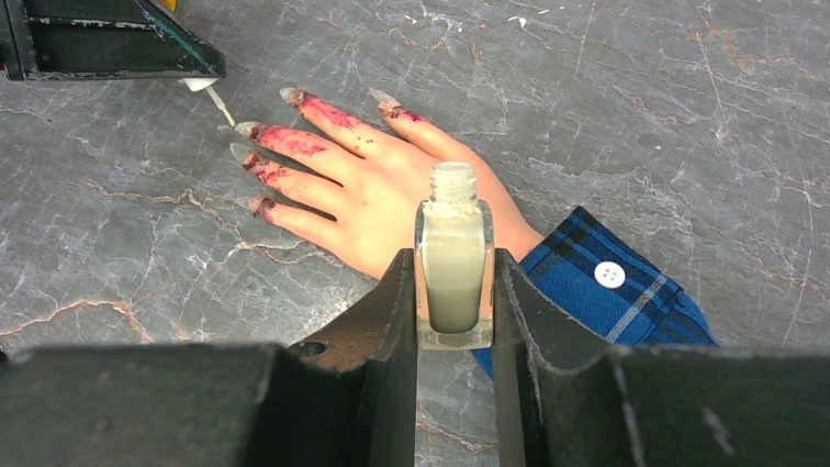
1. Say which is nearer to the lens: the blue plaid sleeve or the bottle.
The bottle.
2. longest dimension the bottle
[metres]
0.051 metres.
3. Would the bottle go between two walls 0.008 metres apart? (Y/N)
N.
